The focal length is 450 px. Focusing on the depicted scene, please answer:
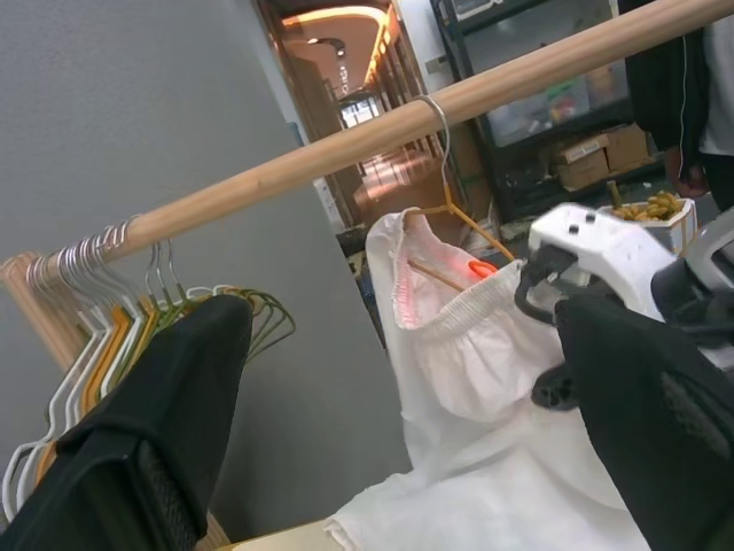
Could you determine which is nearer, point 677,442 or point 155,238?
point 677,442

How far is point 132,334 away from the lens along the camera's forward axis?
350 millimetres

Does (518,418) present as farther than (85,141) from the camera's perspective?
No

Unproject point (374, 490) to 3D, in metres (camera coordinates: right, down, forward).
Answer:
(0.007, 0.190, 0.404)

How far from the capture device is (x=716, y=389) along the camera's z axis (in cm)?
6.2

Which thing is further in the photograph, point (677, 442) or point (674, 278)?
point (674, 278)

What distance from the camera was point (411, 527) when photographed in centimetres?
35.2

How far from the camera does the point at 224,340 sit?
8.6 centimetres

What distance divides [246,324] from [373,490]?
0.36 metres

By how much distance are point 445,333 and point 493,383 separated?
0.159ft

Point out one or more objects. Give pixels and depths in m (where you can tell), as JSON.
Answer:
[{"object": "wooden rail", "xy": [379, 132], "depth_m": 0.294}, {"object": "wire hanger", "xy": [450, 208]}]

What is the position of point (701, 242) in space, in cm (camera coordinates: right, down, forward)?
(16.4, -1.7, 21.8)

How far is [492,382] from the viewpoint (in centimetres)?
31.9

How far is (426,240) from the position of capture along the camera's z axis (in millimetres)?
384

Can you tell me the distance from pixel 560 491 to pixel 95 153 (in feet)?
2.15

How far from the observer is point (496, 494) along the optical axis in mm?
329

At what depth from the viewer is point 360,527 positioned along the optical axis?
37.9 centimetres
